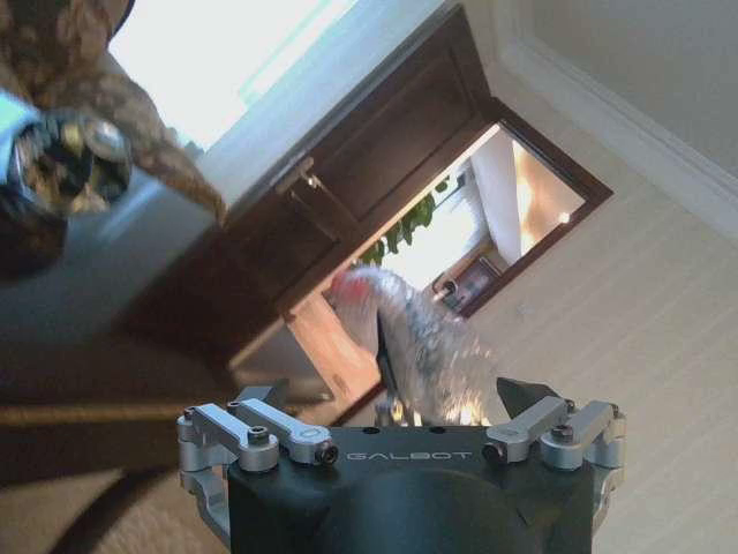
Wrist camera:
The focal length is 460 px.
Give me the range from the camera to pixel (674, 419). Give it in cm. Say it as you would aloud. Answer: one hundred ninety-four centimetres
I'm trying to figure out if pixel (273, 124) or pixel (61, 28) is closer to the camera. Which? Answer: pixel (61, 28)
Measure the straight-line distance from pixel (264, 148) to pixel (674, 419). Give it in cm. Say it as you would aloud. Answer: two hundred twenty-two centimetres
